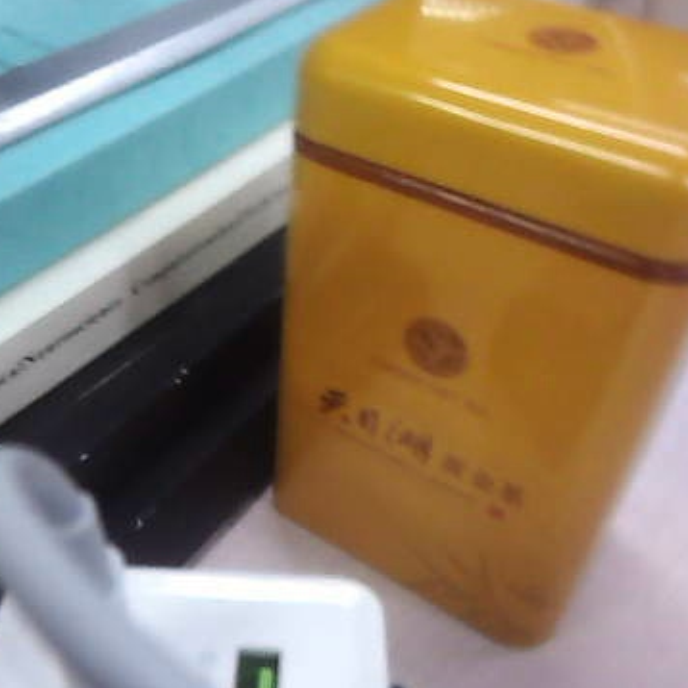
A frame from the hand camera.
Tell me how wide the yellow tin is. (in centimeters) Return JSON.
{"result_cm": 8}
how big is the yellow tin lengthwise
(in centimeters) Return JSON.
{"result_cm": 14}
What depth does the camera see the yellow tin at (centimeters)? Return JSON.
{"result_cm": 14}
